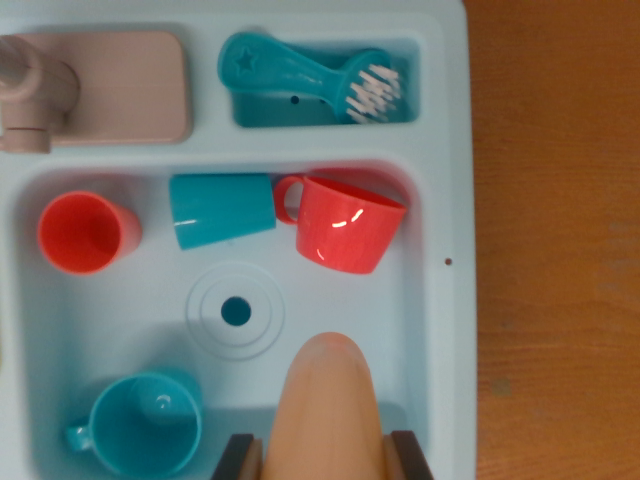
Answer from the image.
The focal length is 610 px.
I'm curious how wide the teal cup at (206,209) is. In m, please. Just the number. 0.035
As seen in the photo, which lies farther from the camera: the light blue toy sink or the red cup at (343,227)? light blue toy sink
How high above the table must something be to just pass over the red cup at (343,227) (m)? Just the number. 0.087
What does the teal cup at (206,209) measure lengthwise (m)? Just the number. 0.053
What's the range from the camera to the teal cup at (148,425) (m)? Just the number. 0.356
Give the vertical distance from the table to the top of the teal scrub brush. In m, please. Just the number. 0.099
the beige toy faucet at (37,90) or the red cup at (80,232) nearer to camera beige toy faucet
